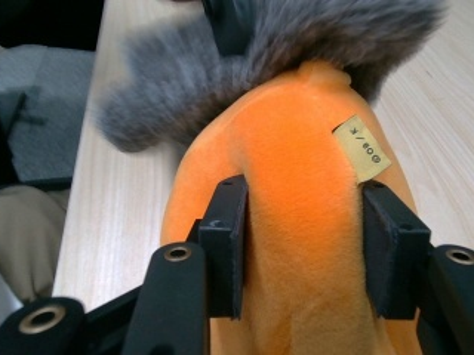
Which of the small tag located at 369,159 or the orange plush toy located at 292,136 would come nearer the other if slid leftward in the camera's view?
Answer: the small tag
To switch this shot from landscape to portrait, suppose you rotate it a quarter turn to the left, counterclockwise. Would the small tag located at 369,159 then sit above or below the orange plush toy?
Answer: above
